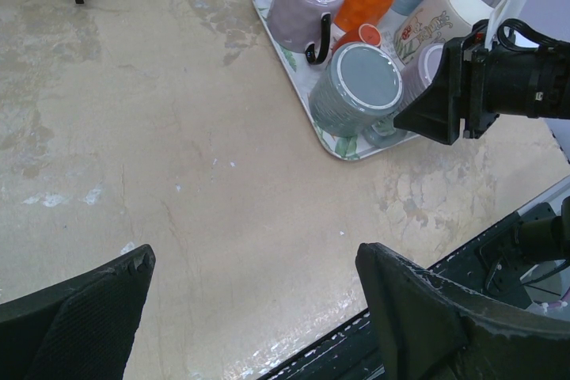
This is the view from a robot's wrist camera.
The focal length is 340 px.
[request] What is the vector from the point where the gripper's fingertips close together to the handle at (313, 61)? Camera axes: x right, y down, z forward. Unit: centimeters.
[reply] [5.5, -21.0, 32.9]
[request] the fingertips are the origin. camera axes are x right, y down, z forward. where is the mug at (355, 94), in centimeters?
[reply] [9.6, -14.0, 24.8]
